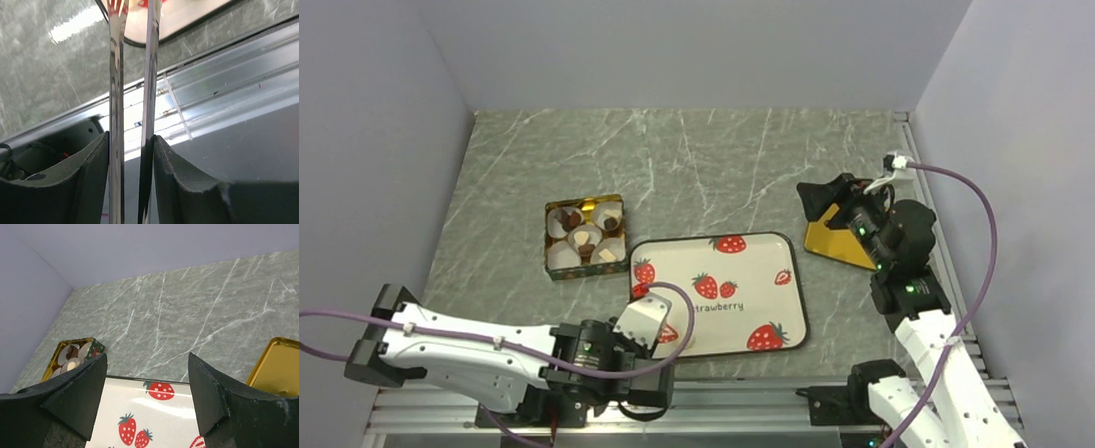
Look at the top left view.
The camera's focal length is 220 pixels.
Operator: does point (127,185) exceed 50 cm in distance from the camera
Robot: no
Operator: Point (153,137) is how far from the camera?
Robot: 14.1 cm
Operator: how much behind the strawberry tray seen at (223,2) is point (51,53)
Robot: 3.9 cm
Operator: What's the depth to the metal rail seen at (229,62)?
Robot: 25.0 cm
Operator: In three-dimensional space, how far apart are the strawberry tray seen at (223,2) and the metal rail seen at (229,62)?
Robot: 6.4 cm
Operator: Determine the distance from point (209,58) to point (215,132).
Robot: 9.4 cm
